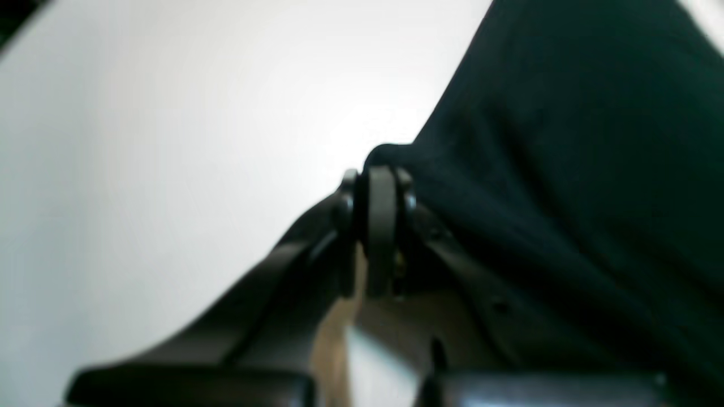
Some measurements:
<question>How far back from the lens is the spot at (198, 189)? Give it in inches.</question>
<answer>about 6.4 in</answer>
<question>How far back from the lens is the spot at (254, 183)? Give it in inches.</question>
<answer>about 6.6 in</answer>
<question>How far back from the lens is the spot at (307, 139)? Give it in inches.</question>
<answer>about 7.1 in</answer>
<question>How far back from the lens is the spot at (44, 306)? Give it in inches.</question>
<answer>about 5.4 in</answer>
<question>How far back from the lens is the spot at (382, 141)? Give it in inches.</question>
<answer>about 7.4 in</answer>
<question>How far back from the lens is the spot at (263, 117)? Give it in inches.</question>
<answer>about 7.1 in</answer>
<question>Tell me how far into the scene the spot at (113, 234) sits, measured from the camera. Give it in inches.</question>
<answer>about 5.9 in</answer>
